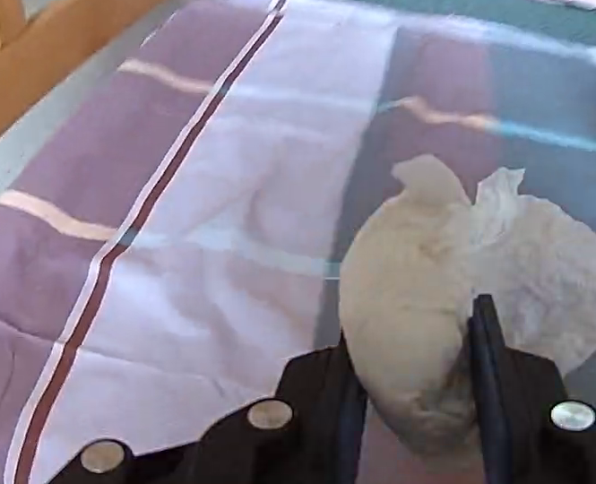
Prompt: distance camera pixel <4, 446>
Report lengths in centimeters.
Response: 26.7 centimeters

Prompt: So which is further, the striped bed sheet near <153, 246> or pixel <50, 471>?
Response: the striped bed sheet near <153, 246>

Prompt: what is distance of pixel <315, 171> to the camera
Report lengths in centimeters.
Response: 43.6 centimeters

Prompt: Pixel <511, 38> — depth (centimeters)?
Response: 62.7 centimeters

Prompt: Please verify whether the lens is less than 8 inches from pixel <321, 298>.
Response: no

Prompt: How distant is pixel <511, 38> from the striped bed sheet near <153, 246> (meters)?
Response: 0.516 meters

